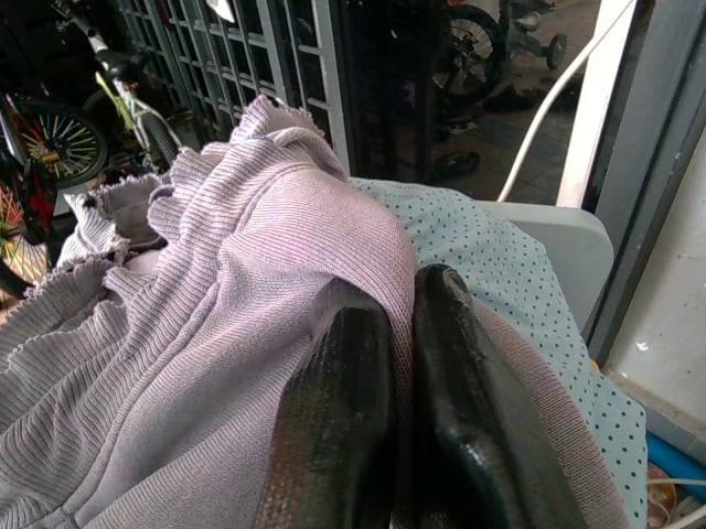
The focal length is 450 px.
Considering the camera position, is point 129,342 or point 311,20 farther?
point 311,20

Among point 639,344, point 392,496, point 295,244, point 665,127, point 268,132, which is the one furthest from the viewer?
point 639,344

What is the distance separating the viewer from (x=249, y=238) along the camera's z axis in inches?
4.27

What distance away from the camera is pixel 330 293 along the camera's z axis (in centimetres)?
8.4

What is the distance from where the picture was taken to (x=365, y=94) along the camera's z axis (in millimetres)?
1065

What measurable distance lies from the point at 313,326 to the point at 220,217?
0.05 m

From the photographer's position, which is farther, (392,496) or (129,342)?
(129,342)

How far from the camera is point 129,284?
5.07 inches

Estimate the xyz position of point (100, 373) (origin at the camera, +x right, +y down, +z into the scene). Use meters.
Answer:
(-0.065, 0.029, 0.114)

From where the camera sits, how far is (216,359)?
0.10 metres

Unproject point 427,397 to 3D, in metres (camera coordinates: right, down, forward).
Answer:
(0.011, 0.020, 0.064)

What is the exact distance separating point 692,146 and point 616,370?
1.451 feet

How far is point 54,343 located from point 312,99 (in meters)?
1.07

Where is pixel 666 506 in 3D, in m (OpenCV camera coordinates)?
(0.508, 0.398, 0.719)

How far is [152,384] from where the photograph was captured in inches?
4.08

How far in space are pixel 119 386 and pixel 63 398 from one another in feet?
0.04

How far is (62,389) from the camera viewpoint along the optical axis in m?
0.11

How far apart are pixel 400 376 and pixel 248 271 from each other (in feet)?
0.16

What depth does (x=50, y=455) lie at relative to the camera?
0.344 ft

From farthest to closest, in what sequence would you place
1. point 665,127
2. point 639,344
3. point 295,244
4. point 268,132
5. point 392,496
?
point 639,344, point 665,127, point 268,132, point 295,244, point 392,496

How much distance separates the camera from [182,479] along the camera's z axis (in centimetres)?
9.3
